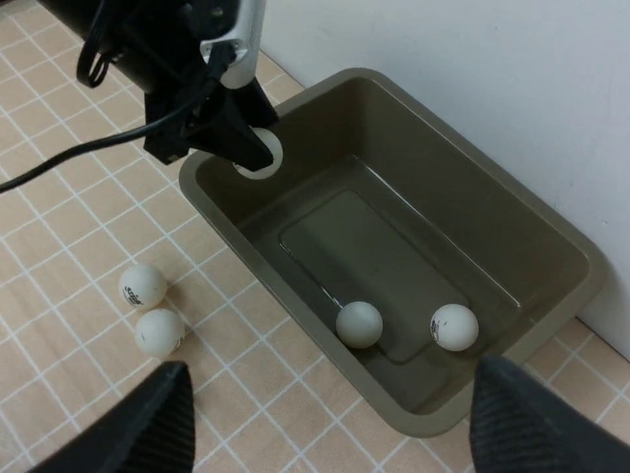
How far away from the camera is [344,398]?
1.615 feet

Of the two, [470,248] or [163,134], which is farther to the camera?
[470,248]

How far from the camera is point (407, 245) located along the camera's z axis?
0.576 m

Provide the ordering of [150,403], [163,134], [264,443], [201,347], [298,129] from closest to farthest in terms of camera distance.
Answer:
[150,403] < [163,134] < [264,443] < [201,347] < [298,129]

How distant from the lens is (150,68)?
1.166ft

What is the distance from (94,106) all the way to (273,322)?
1.081 ft

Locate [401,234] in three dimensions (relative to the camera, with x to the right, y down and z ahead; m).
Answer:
(0.085, -0.002, 0.583)

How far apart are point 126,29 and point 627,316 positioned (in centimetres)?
44.1

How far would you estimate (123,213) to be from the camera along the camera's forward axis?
22.96 inches

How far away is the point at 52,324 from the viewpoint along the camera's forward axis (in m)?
0.516

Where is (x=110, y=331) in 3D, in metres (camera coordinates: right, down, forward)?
(-0.177, 0.082, 0.515)

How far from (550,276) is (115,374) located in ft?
1.230

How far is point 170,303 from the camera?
53.3cm

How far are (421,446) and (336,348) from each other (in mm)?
126

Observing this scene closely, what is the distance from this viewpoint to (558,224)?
48.8 cm

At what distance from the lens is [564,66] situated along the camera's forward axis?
0.421 metres

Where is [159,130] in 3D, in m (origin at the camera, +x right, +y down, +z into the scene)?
(-0.092, -0.063, 0.353)

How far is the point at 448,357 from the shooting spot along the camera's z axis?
0.514 m

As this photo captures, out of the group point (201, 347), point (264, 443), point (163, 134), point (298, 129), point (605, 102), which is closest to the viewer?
point (163, 134)

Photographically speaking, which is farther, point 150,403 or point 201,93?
point 201,93

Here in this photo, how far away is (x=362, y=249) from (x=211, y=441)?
22.1 cm

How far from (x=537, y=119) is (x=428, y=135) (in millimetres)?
107
